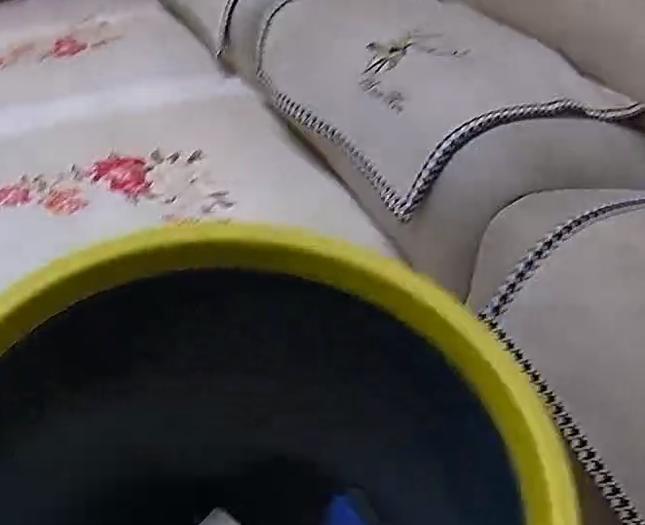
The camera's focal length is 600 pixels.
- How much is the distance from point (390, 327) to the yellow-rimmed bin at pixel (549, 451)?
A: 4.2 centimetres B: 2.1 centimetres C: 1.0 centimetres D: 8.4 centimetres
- D: 8.4 centimetres
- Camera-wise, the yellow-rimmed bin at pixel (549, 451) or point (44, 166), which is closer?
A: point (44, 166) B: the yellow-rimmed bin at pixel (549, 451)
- B: the yellow-rimmed bin at pixel (549, 451)
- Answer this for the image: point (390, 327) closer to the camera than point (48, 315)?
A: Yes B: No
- B: No
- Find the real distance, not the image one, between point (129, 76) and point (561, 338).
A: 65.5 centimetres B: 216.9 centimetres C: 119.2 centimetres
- C: 119.2 centimetres
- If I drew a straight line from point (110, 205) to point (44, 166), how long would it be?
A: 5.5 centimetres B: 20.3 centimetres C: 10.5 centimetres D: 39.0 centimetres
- B: 20.3 centimetres
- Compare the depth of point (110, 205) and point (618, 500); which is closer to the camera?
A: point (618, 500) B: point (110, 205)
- A: point (618, 500)
